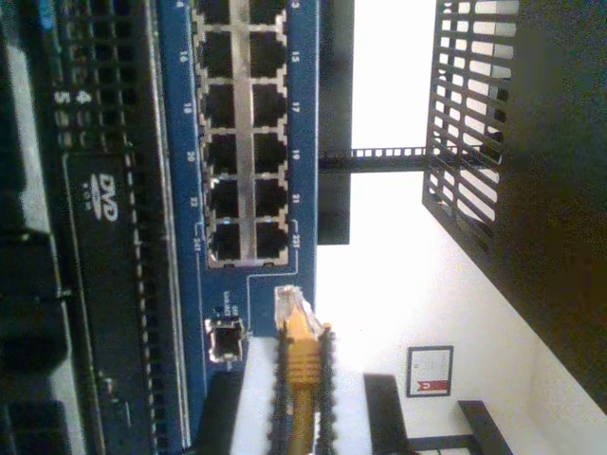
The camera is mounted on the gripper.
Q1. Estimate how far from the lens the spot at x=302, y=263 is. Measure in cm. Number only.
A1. 18.5

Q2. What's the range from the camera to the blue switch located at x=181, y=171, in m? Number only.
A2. 0.170

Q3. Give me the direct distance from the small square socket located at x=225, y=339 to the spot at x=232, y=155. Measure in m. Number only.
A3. 0.062

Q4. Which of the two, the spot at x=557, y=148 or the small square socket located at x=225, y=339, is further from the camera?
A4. spot at x=557, y=148

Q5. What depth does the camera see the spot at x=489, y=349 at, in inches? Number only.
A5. 165.0

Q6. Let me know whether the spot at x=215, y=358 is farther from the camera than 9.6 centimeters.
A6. Yes

